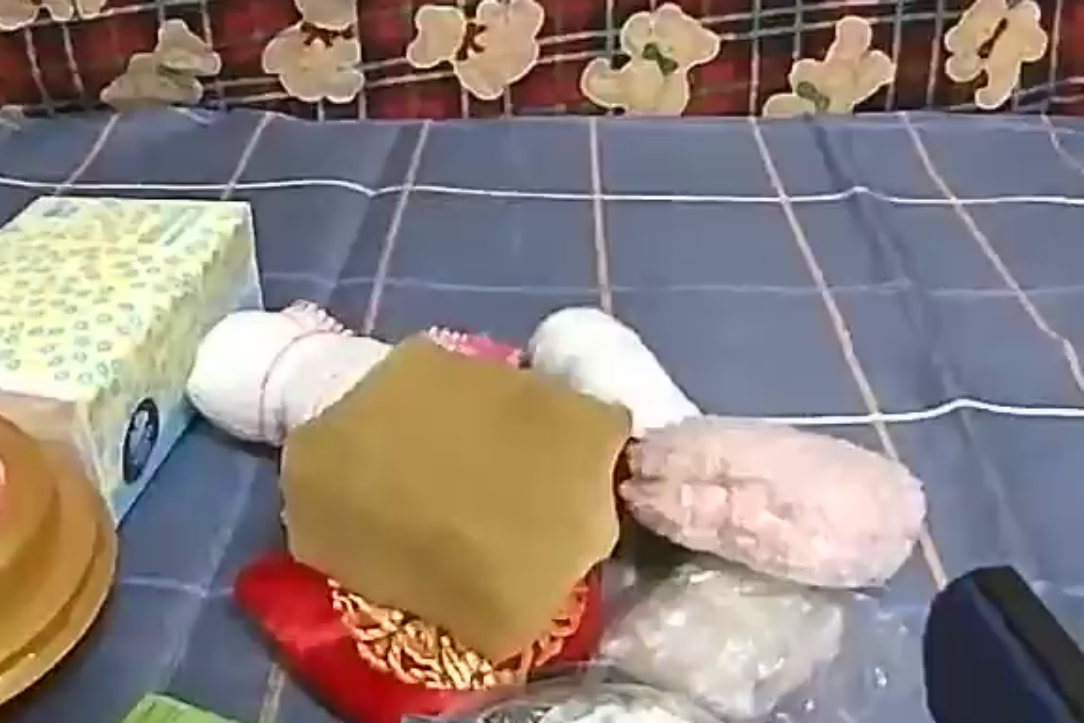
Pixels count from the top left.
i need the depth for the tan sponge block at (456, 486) 9.5 inches.
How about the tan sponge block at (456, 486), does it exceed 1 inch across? Yes
